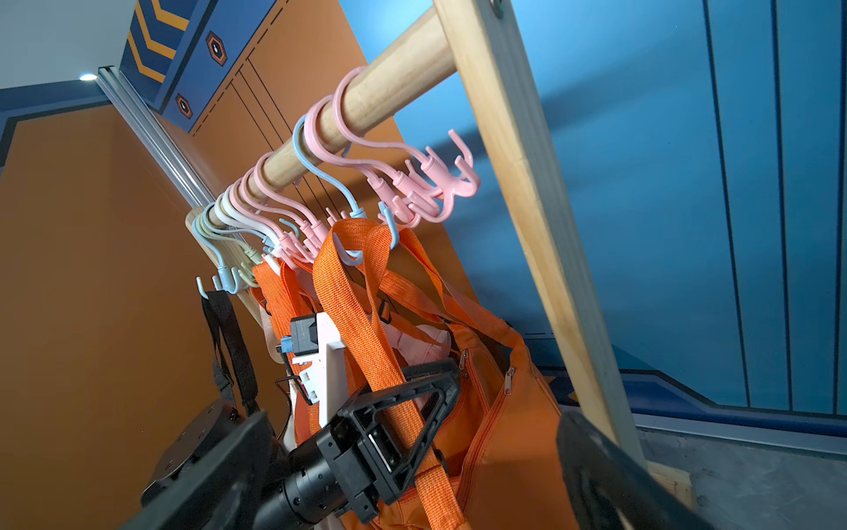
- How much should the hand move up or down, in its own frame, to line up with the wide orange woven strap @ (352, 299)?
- 4.7 cm down
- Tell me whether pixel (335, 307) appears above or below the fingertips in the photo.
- above
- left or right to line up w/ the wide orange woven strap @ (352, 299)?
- left
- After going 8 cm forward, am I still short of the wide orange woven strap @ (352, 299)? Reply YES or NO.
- YES
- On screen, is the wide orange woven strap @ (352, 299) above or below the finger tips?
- above
